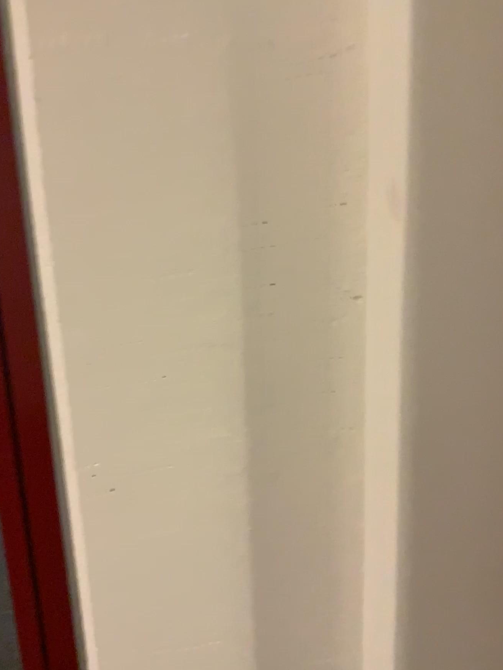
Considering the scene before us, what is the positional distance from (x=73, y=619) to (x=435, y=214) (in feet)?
3.85

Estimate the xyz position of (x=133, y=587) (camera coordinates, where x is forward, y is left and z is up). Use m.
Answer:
(0.84, 0.16, -0.35)

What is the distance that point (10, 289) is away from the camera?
1308 millimetres

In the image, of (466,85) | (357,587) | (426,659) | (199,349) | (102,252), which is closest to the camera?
(466,85)

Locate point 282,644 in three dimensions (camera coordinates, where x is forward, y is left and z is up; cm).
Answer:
(91, -5, -46)

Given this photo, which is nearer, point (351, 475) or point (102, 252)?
point (102, 252)

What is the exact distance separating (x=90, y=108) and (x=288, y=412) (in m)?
0.45

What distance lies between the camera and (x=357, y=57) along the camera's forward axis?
27.9 inches

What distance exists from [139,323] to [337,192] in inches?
11.7

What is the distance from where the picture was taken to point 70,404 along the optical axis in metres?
0.76

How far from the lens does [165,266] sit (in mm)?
740

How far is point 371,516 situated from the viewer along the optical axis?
0.83 meters

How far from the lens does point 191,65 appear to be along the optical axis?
2.25 ft

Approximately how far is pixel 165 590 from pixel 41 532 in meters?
0.72

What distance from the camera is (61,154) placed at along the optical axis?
27.2 inches

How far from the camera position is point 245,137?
2.35 ft

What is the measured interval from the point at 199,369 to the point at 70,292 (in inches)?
7.3

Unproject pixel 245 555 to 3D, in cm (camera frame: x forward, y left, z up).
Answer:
(86, 1, -31)

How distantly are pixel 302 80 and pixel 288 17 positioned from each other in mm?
70

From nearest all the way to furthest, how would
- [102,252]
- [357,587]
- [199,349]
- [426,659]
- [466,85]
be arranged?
[466,85]
[102,252]
[199,349]
[426,659]
[357,587]

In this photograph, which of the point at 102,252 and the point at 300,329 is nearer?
the point at 102,252

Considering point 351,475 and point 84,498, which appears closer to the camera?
point 84,498

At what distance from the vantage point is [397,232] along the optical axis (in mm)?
721
